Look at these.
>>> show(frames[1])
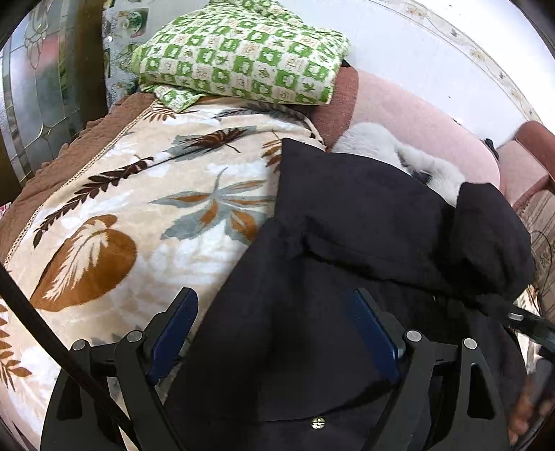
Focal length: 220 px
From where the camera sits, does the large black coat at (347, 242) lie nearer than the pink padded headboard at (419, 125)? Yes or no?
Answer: yes
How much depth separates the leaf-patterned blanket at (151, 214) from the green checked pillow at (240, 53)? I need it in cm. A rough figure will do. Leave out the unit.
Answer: 12
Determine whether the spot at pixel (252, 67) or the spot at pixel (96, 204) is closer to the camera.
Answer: spot at pixel (96, 204)
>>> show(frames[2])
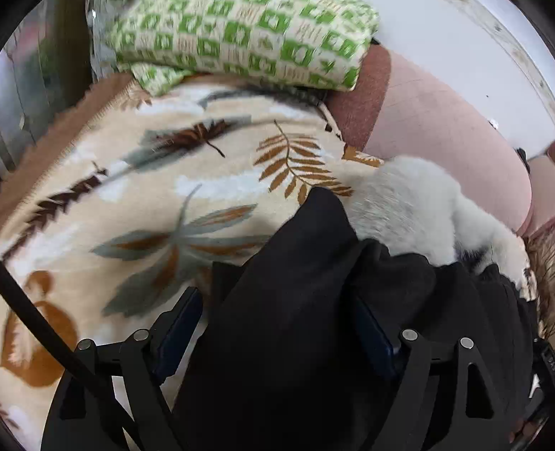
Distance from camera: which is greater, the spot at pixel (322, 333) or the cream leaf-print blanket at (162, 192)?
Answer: cream leaf-print blanket at (162, 192)
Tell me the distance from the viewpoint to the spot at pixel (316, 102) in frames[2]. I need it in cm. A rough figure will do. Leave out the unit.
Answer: 37
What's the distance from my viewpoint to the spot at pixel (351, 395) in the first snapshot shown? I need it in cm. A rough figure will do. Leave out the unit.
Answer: 12
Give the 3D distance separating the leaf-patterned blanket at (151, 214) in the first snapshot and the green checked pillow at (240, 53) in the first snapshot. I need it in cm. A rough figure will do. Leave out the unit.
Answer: 36
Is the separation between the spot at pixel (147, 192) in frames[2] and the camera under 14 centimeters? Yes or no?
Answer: no
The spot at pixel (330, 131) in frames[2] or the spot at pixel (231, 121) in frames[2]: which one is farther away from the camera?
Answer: spot at pixel (330, 131) in frames[2]
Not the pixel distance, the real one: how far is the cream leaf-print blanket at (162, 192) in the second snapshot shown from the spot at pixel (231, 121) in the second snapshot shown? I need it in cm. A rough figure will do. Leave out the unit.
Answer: 13
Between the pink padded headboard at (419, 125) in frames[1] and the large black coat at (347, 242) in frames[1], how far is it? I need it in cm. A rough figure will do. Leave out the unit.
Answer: 49
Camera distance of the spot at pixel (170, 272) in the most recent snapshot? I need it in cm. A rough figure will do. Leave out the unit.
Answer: 16
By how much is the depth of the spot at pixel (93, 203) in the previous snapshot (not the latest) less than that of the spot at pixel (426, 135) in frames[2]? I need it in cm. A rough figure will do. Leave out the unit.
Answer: 11
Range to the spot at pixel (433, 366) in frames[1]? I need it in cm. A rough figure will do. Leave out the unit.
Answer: 5
